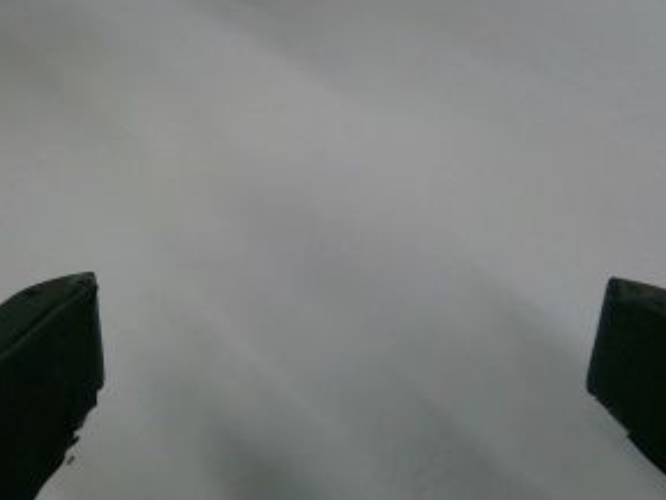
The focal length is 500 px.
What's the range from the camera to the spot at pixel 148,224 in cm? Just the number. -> 16.3
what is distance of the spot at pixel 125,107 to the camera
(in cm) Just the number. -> 19.8
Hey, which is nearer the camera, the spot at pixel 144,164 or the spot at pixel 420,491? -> spot at pixel 420,491
